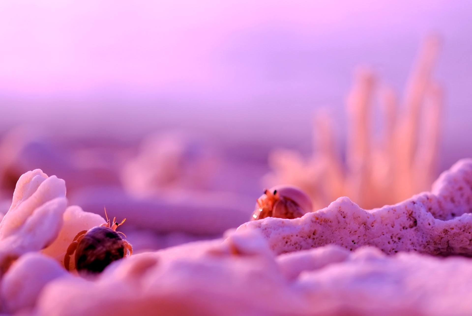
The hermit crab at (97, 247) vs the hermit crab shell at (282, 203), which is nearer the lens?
Closer: the hermit crab
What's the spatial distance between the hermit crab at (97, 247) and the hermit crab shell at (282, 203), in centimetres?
I get 6.3 cm.
